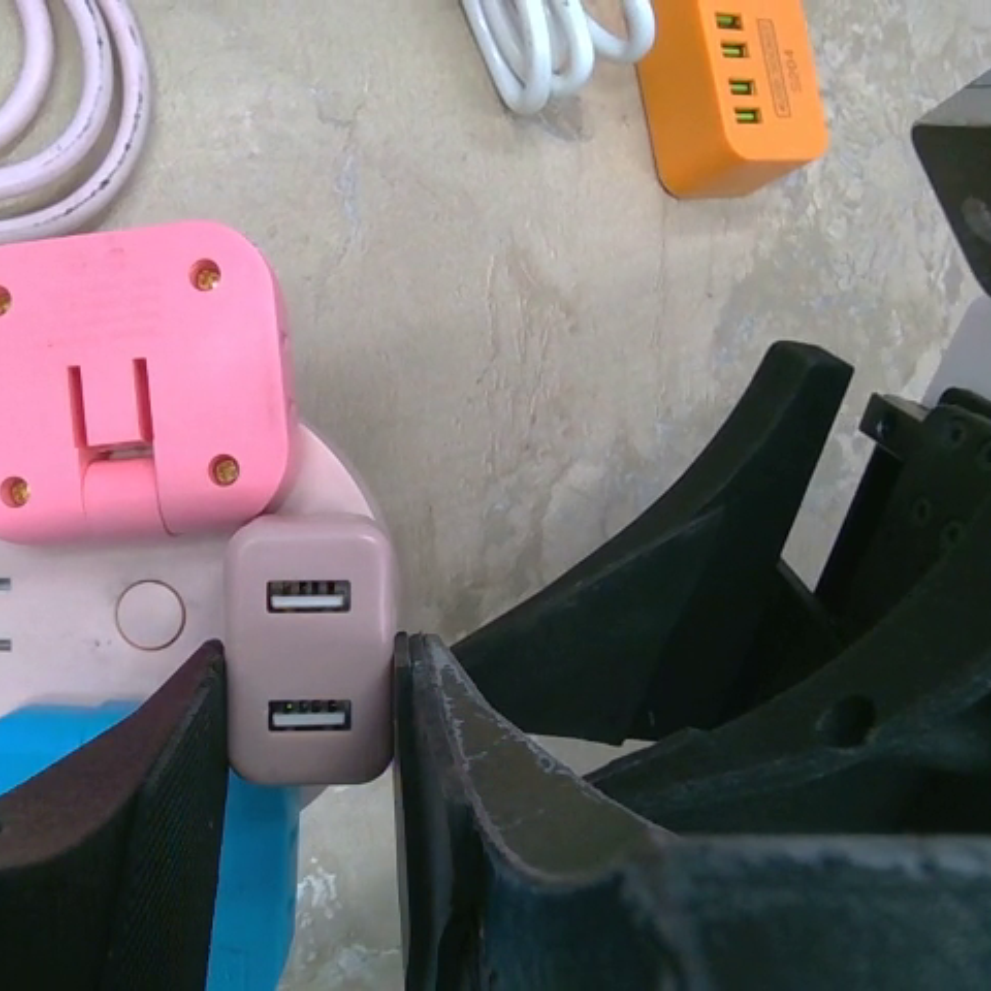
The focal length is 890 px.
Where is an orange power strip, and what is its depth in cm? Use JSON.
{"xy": [729, 71], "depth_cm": 28.3}
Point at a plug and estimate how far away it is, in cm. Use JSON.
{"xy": [308, 577], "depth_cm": 13.2}
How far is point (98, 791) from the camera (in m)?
0.084
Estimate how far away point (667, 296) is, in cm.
30.6
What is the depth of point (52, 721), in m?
0.165
